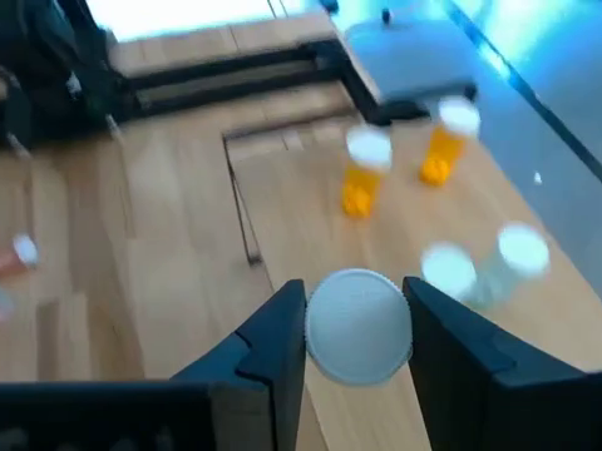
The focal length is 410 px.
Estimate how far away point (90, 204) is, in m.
0.449
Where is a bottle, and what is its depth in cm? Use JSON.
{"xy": [359, 327], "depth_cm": 9.1}
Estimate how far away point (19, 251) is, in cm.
39.2
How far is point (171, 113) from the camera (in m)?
0.531
